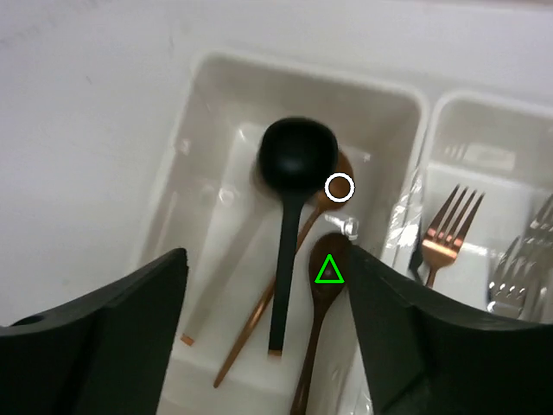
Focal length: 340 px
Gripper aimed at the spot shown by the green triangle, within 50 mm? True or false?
false
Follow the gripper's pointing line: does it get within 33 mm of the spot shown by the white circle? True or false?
false
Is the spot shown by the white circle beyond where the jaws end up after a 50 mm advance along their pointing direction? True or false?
true
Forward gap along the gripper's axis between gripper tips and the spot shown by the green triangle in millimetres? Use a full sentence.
Projected onto the approach axis, the distance from the fingertips to the spot shown by the green triangle comes to 51 mm.
